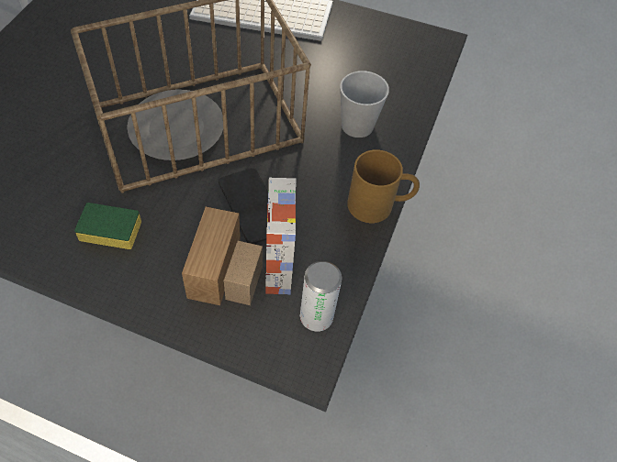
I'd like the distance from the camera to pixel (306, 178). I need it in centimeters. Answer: Approx. 116.4 cm
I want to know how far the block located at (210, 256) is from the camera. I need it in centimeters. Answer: Approx. 96.1 cm
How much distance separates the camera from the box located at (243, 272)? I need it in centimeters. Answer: Approx. 96.8 cm
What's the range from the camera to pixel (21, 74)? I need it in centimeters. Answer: Approx. 127.1 cm
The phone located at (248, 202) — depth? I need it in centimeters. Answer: Approx. 111.5 cm
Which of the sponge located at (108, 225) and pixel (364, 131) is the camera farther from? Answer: Pixel (364, 131)
